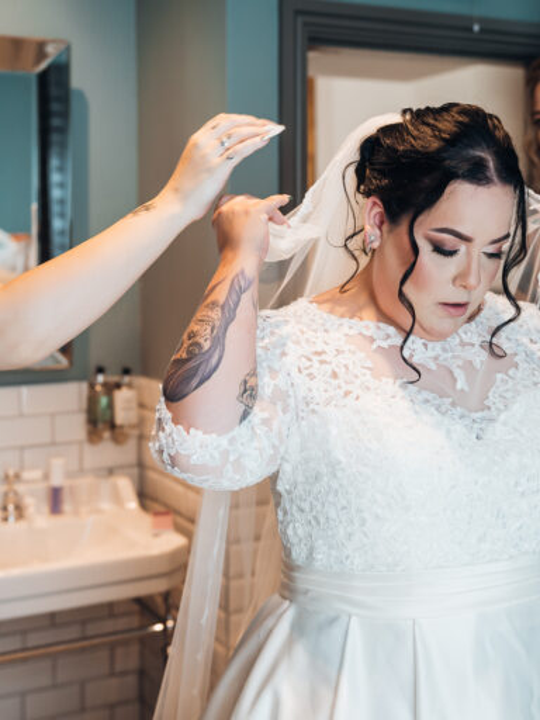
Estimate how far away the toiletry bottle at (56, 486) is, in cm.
276.2
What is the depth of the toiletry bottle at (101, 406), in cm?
285.5
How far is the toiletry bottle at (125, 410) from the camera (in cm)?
284.8
